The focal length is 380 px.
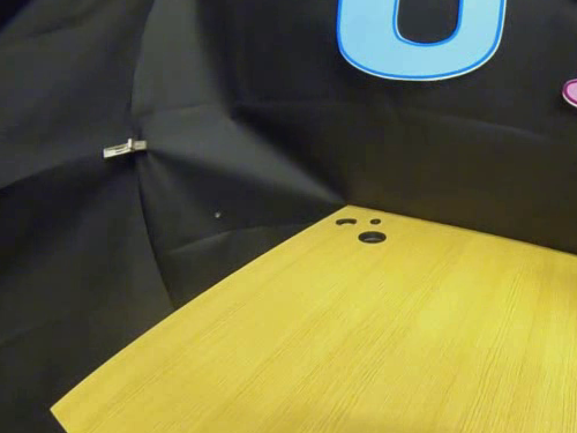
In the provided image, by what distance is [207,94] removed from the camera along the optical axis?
2.571 feet

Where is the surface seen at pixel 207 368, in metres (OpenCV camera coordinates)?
(-0.111, 0.192, 0.407)

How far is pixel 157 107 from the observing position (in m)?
0.757

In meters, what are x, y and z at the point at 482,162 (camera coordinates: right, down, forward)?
(0.312, -0.115, 0.553)

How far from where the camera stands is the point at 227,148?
80.6 centimetres

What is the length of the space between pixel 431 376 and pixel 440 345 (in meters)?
0.060

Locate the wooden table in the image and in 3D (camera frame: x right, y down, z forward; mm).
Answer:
(441, 352), at (172, 180, 373)

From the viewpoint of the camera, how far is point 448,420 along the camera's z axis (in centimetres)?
27.8

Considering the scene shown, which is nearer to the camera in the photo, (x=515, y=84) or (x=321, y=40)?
(x=515, y=84)

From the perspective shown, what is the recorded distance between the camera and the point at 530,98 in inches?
17.92

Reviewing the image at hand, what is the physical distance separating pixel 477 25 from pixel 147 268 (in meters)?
0.839

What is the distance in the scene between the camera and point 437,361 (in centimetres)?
36.1

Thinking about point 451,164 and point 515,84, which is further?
point 451,164

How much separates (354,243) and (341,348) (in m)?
0.305

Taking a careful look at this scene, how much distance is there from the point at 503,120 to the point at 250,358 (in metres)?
0.532

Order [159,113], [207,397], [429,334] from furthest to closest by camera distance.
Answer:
[159,113] → [429,334] → [207,397]

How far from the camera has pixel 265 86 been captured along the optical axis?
28.92 inches

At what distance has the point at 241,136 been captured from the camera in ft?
2.628
